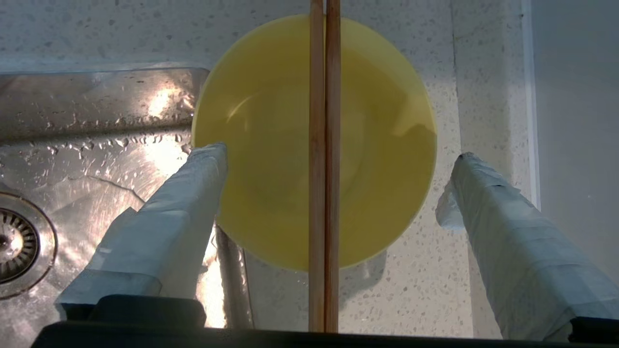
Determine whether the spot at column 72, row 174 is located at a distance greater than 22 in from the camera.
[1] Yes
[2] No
[2]
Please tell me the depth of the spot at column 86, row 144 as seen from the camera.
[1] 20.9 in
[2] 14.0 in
[2]
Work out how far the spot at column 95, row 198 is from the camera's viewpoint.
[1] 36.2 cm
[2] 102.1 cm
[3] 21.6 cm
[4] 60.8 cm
[1]
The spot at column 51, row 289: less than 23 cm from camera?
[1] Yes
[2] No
[2]
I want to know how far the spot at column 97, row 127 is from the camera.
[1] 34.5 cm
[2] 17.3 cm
[1]
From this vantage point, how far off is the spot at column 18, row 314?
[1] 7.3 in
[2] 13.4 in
[2]
